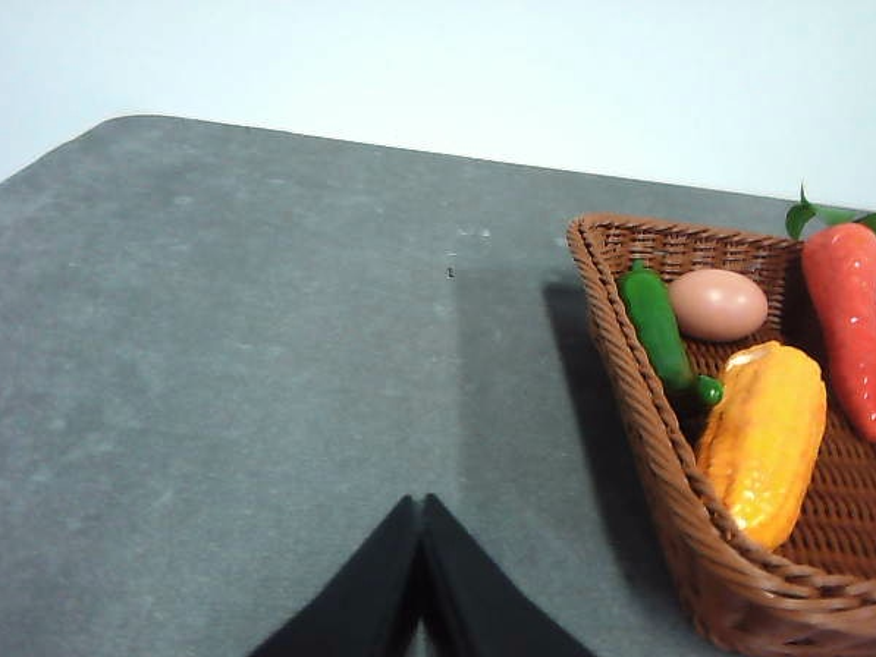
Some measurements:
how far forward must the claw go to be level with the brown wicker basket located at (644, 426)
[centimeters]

12.7 centimeters

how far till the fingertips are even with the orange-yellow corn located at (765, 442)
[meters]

0.133 meters

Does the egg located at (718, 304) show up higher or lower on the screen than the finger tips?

Higher

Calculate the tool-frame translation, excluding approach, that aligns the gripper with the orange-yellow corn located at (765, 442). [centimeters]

13.6 centimeters to the right and 5.6 centimeters down

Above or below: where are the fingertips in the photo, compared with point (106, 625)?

Above

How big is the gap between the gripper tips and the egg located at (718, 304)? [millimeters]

343 millimeters

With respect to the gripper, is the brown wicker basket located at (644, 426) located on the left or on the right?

Right

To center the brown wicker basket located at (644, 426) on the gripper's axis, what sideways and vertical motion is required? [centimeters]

8.6 centimeters to the right and 4.6 centimeters down

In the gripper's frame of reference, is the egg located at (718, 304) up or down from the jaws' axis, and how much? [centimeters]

4.4 centimeters down

